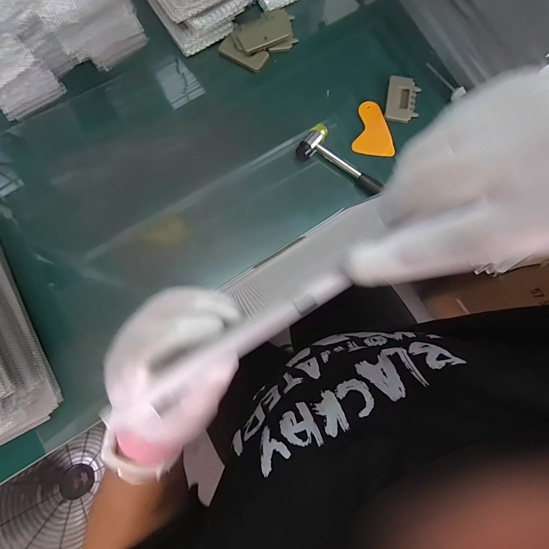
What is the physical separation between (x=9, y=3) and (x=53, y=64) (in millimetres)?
148

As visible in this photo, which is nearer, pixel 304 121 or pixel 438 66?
pixel 438 66

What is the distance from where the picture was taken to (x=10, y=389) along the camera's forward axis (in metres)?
0.38

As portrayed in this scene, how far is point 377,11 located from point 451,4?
16.4 cm

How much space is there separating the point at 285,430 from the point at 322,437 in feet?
0.10

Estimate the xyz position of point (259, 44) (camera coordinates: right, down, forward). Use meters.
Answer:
(-0.026, -0.393, 0.543)

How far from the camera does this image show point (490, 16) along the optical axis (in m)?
0.48

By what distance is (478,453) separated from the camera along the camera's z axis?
0.726ft

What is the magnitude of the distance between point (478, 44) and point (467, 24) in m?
0.04

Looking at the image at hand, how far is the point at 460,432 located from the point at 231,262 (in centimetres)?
90.2

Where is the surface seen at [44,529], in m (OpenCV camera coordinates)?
(-0.576, 0.640, 0.794)

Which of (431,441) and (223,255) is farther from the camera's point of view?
(223,255)

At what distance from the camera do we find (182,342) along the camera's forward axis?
168 mm

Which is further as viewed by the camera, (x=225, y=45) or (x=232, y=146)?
(x=232, y=146)

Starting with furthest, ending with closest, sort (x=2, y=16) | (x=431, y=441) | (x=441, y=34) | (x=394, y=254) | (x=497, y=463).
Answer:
1. (x=441, y=34)
2. (x=2, y=16)
3. (x=431, y=441)
4. (x=497, y=463)
5. (x=394, y=254)

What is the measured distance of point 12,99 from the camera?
1.734 ft

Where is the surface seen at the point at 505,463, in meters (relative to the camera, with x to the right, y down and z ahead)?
(0.153, 0.125, 0.210)

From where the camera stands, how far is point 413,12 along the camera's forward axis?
580 mm

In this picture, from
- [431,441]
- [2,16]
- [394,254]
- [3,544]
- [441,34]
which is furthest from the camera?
[3,544]

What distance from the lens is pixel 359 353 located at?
0.30 meters

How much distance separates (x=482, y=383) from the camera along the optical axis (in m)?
0.24

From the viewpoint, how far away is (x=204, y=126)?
2.601 feet

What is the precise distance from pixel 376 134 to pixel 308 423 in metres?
0.47
